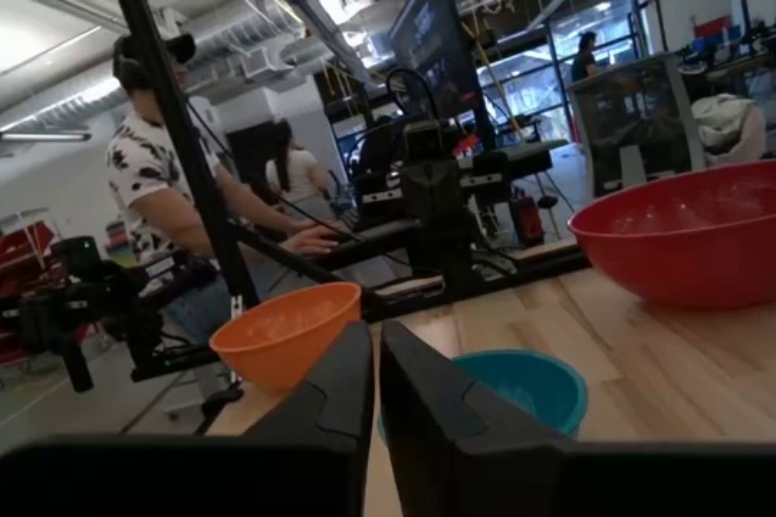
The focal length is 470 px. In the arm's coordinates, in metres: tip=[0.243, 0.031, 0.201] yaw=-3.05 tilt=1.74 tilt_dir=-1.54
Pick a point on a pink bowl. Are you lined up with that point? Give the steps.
Pink bowl: pixel (680, 236)
Where the gripper would land if it went straight down: below the picture
Offset right in the picture ~ 0.289 m
Offset up in the picture ~ 0.317 m
Picture right, in the arm's axes = (cos(yaw), sin(yaw)) = (cos(-3.05), sin(-3.05)) = (-0.996, -0.091)
Picture up, in the arm's axes = (-sin(yaw), cos(yaw)) = (0.091, -0.996)
Move = offset right * picture right + offset up * picture up = 0.289 * (-0.996, -0.091) + 0.317 * (0.091, -0.996) = (-0.259, -0.342) m
Goal = tip + move = (0.243, 0.031) + (-0.259, -0.342) = (-0.016, -0.311) m
Length of the move = sqrt((-0.259)**2 + (-0.342)**2) = 0.429 m
Lined up (within 0.02 m)? 0.429 >= 0.02, so no
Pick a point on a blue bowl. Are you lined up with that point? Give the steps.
Blue bowl: pixel (543, 387)
Where the gripper would land if it went straight down: below the picture
Offset right in the picture ~ 0.110 m
Offset up in the picture ~ 0.241 m
Picture right, in the arm's axes = (cos(yaw), sin(yaw)) = (cos(-3.05), sin(-3.05)) = (-0.996, -0.091)
Picture up, in the arm's axes = (-sin(yaw), cos(yaw)) = (0.091, -0.996)
Move = offset right * picture right + offset up * picture up = 0.110 * (-0.996, -0.091) + 0.241 * (0.091, -0.996) = (-0.088, -0.250) m
Goal = tip + move = (0.243, 0.031) + (-0.088, -0.250) = (0.155, -0.219) m
Length of the move = sqrt((-0.088)**2 + (-0.250)**2) = 0.265 m
Lined up (within 0.02 m)? 0.265 >= 0.02, so no
